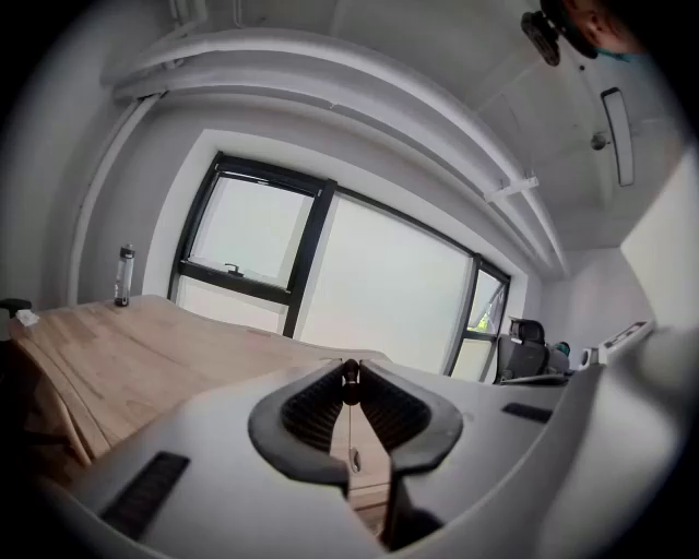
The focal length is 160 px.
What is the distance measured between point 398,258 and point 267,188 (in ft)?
3.90

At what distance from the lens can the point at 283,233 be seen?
1.12 meters

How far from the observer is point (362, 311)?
129.5 cm

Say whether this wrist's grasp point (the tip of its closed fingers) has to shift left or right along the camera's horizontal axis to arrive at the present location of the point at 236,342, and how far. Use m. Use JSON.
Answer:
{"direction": "left", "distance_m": 0.456}

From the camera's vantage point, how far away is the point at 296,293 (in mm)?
1063

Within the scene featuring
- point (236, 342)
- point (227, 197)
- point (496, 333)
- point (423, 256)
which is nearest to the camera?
point (236, 342)

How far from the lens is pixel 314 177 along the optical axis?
111.5 cm

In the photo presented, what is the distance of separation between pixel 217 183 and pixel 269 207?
483 mm

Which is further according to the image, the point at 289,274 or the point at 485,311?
the point at 485,311

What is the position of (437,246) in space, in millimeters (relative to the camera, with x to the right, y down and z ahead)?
(864, -324, 1493)

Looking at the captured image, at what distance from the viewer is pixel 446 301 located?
5.023 ft

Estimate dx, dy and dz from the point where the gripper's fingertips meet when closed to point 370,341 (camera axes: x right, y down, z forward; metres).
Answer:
(0.170, 0.466, 1.208)

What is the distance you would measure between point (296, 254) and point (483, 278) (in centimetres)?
215.9

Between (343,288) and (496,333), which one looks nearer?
(343,288)

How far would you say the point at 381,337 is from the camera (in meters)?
1.34

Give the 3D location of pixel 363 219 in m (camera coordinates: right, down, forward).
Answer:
(0.111, -0.481, 1.292)

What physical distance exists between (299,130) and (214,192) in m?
0.78

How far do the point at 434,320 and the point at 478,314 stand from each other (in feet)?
2.85

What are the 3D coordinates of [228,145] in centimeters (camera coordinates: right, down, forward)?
(-85.8, -95.2, 82.2)

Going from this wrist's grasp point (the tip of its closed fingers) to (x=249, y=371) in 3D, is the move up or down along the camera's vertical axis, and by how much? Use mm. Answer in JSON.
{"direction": "down", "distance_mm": 230}

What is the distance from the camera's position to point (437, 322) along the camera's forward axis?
1.50 metres

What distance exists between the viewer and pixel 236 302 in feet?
3.36

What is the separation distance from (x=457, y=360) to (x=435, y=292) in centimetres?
94.4

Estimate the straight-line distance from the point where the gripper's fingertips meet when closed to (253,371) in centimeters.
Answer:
49.5

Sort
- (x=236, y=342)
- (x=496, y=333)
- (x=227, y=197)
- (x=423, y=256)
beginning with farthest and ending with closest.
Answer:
(x=496, y=333)
(x=423, y=256)
(x=227, y=197)
(x=236, y=342)

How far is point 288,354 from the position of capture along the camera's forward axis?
613 mm

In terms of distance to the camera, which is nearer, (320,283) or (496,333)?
(320,283)
